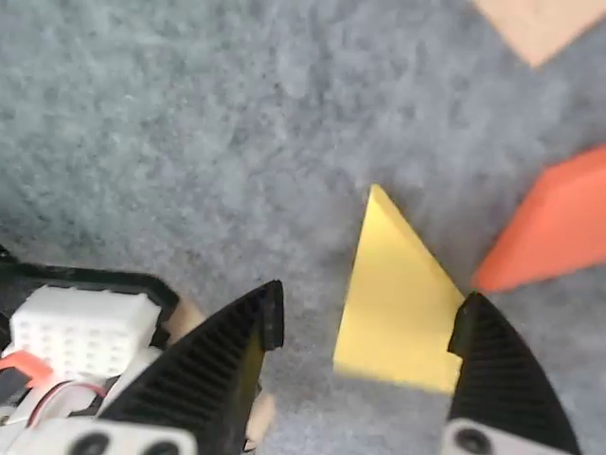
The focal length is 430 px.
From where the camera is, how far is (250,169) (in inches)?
4.63

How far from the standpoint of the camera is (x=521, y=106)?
0.313 ft

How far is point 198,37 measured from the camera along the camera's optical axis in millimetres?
99

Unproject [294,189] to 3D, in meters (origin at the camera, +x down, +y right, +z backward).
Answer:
(-0.009, -0.001, -0.119)

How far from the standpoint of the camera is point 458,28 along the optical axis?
88 mm

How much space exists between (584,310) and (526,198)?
4.6 centimetres

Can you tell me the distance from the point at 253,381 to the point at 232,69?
75 mm

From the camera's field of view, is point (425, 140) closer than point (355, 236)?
Yes

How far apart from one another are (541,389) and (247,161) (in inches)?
3.35

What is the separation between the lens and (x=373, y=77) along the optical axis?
9.7 cm

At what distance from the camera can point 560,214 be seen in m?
0.101

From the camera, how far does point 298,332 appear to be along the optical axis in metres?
0.159

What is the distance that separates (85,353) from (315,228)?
0.095 m

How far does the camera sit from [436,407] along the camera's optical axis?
0.171 metres

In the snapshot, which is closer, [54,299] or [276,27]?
[276,27]

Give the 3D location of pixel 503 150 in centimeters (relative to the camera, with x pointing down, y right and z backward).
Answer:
(-1.7, 4.8, -10.2)

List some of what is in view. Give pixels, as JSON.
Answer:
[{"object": "yellow triangle", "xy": [398, 295]}]
